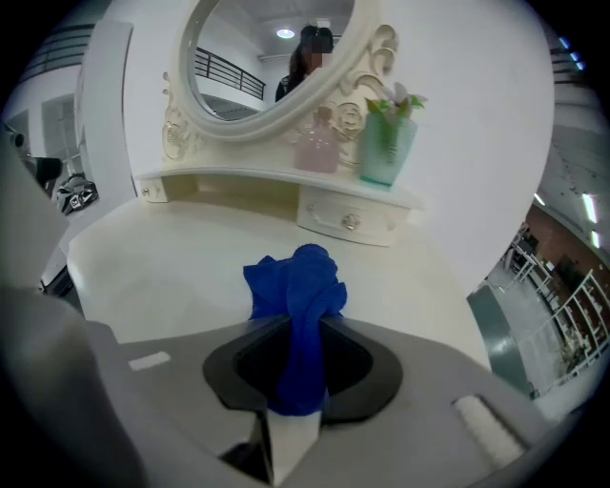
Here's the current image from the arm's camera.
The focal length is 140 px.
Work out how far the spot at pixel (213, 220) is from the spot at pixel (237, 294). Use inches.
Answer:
7.2
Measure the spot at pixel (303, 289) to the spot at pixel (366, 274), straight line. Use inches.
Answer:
4.3
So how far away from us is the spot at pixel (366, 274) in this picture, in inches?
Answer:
7.1
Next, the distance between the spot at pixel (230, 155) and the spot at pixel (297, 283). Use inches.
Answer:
14.7
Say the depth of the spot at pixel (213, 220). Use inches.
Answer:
9.9
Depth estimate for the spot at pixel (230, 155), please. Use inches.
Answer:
12.2
